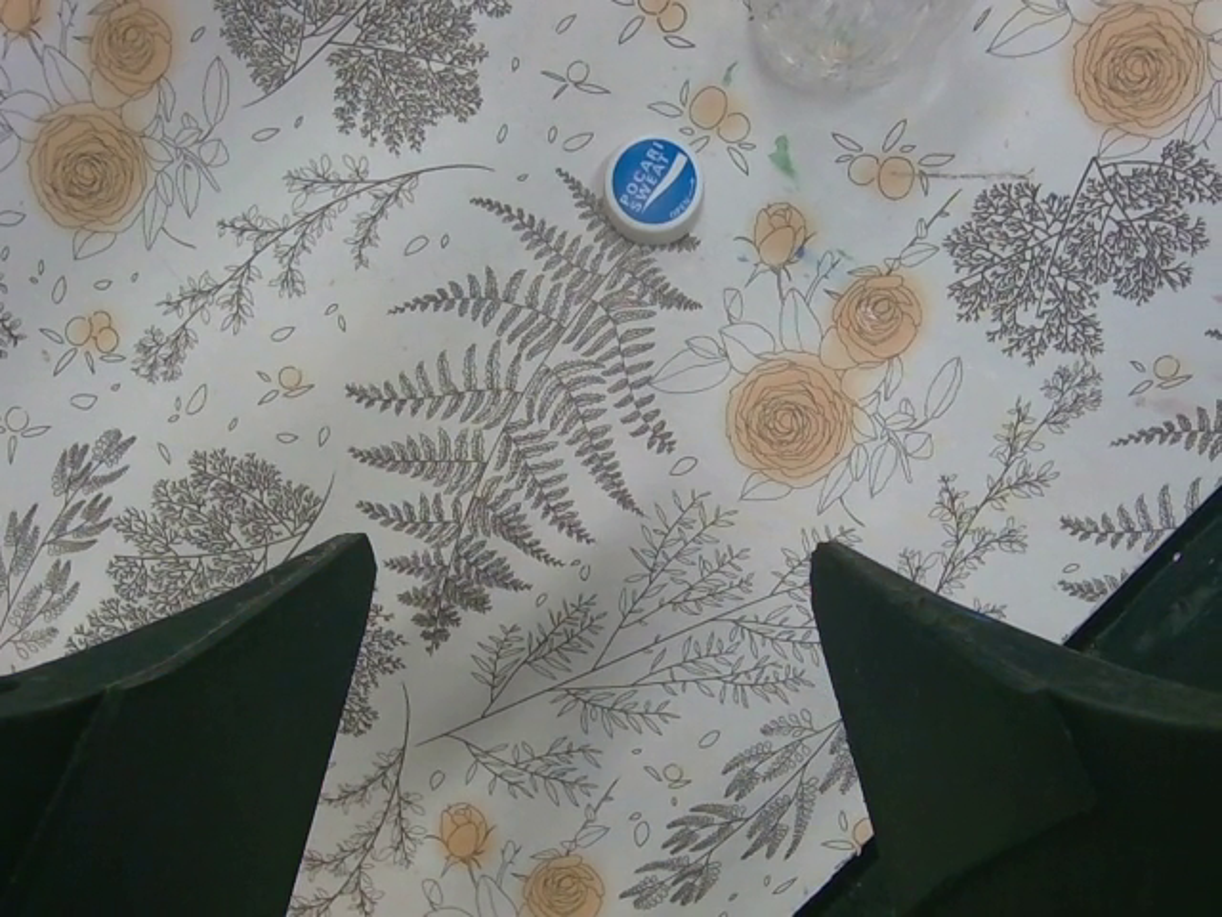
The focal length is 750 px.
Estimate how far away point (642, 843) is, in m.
0.247
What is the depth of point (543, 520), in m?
0.240
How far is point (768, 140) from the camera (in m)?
0.227
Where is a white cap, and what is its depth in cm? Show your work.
Location: (655, 180)
Edges: (653, 136), (653, 243)
Span in the image = 243 - 136 = 107 px
Actual span: about 3.0 cm
Distance from the camera = focal length * actual span / span in the image = 750 * 3.0 / 107 = 21.0 cm
